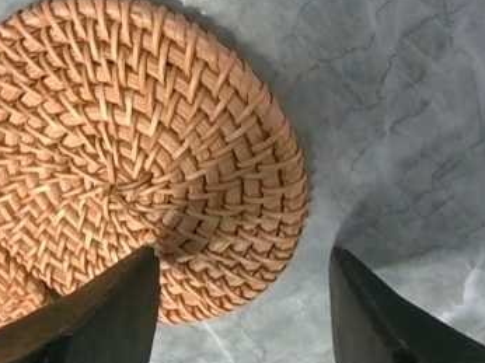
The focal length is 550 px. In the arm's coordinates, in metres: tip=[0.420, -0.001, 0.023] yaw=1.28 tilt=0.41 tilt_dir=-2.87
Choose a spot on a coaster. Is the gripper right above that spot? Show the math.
Coaster: at (110, 131)
Spot straight below the gripper: (243, 257)
Gap right in the picture ≈ -0.034 m
Gap up in the picture ≈ 0.034 m
Picture right, in the arm's axes = (cos(yaw), sin(yaw)) = (cos(1.28), sin(1.28)) = (0.287, 0.958)
Picture up, in the arm's axes = (-sin(yaw), cos(yaw)) = (-0.958, 0.287)
Move = gap right · picture right + gap up · picture up = -0.034 · (0.287, 0.958) + 0.034 · (-0.958, 0.287) = (-0.042, -0.023) m
New position = tip + move = (0.420, -0.001) + (-0.042, -0.023) = (0.378, -0.024) m
Length of the move = √((-0.042)² + (-0.023)²) = 0.048 m
Lined up (within 0.02 m)? 0.048 ≥ 0.02, so no
